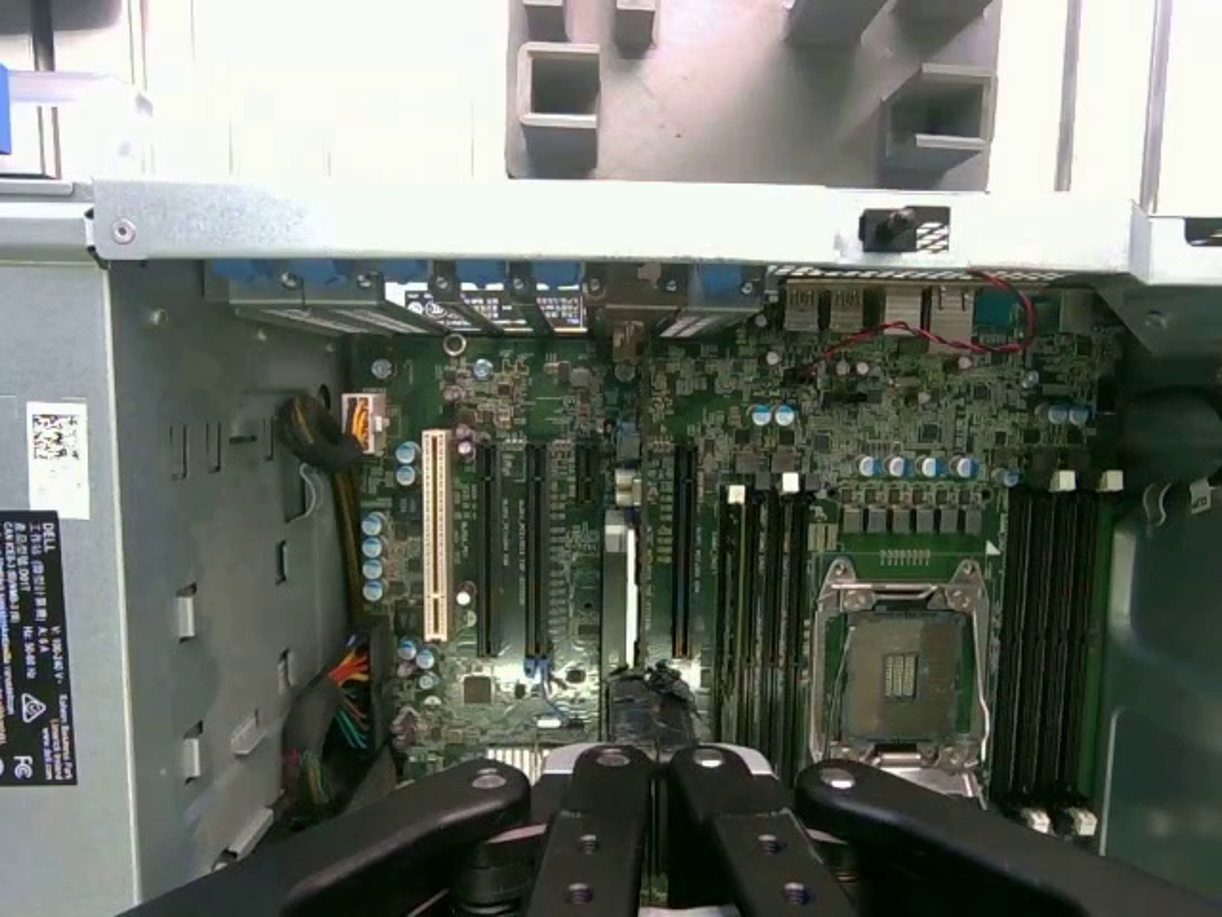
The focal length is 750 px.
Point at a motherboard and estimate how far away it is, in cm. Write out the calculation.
Position in the image: (791, 514)
Edges: (363, 530), (1094, 546)
Apparent size = sqrt((1094 - 363)^2 + (546 - 530)^2) = 731 px
Actual size ≈ 31.0 cm
Depth = focal length * actual size / apparent size = 750 * 31.0 / 731 = 31.8 cm
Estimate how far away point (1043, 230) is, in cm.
16.2
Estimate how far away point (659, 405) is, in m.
0.313
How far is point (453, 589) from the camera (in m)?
0.317
